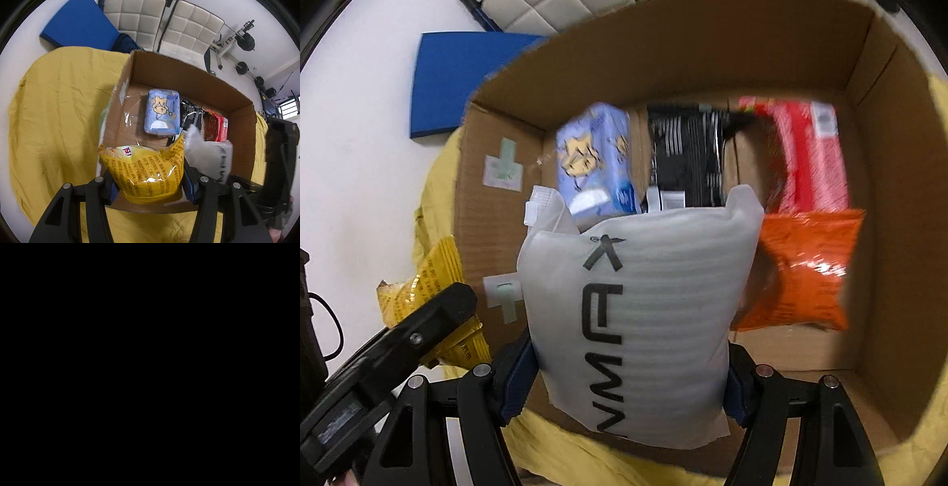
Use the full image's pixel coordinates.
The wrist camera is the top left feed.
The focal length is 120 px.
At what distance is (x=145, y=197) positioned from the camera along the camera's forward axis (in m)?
0.075

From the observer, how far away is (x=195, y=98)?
0.287 metres

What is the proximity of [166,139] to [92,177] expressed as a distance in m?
0.188

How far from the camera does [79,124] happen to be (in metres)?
0.224

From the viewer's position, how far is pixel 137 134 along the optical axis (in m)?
0.250

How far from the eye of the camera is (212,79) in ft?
0.662

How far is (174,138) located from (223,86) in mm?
169

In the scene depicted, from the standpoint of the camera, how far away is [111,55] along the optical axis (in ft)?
0.901

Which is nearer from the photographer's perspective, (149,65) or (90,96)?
(149,65)

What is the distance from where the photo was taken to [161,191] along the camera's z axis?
2.95 inches

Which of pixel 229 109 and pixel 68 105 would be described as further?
pixel 229 109

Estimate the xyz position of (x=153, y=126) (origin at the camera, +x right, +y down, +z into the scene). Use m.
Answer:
(0.005, 0.000, 0.228)

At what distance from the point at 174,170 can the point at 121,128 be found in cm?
18.6

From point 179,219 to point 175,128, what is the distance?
25.9cm

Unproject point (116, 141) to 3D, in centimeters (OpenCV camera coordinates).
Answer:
(-7.3, 3.1, 23.7)

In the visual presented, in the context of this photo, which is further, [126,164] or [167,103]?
[167,103]

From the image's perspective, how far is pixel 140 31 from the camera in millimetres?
564
